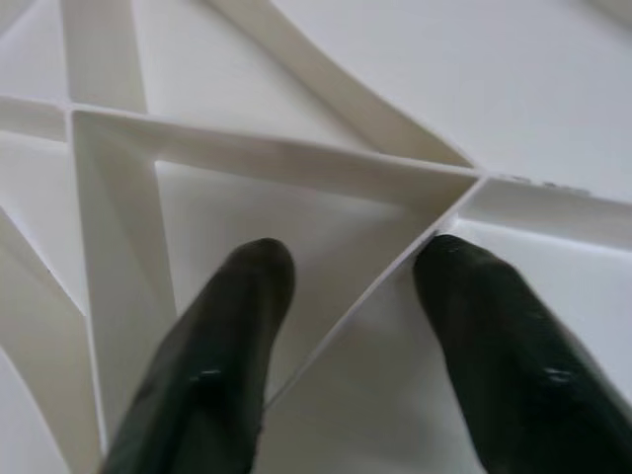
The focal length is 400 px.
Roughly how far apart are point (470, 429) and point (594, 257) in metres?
0.059

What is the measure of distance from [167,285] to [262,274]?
53 millimetres

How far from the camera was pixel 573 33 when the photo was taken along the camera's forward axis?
4.39 inches

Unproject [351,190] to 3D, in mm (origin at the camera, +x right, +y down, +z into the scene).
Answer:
(10, -13, 108)

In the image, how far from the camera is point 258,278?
75 mm

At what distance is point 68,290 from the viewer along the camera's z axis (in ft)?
0.411

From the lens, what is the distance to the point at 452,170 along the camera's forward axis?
0.095 m

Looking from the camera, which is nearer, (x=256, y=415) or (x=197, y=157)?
(x=256, y=415)

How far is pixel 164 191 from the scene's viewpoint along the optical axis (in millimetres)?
126

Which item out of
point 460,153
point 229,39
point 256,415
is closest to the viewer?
point 256,415

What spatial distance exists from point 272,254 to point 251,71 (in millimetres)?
58

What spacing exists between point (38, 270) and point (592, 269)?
6.33 inches

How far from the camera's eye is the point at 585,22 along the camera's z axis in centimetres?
11.2

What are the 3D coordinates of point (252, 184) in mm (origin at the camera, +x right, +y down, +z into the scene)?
(-19, -16, 121)

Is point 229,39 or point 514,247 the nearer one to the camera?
point 514,247

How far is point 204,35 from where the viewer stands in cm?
14.3

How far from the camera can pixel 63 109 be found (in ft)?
0.396
